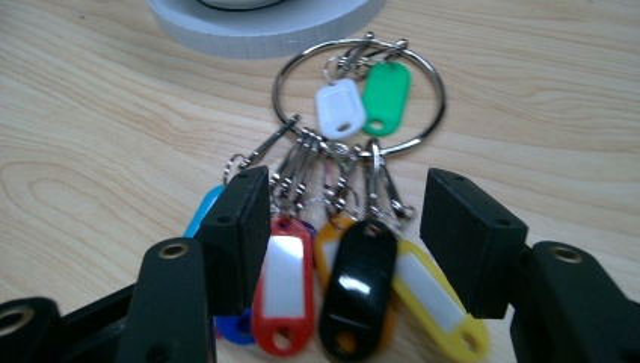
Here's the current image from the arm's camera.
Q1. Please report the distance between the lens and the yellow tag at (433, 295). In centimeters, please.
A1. Around 11.5 cm.

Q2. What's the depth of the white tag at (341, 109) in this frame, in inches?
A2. Around 6.3 in.

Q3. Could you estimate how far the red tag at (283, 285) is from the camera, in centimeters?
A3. Around 11.3 cm.

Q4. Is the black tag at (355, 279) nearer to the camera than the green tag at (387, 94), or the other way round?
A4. The black tag.

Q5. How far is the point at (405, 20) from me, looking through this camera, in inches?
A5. Around 8.0 in.

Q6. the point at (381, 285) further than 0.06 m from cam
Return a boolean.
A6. True

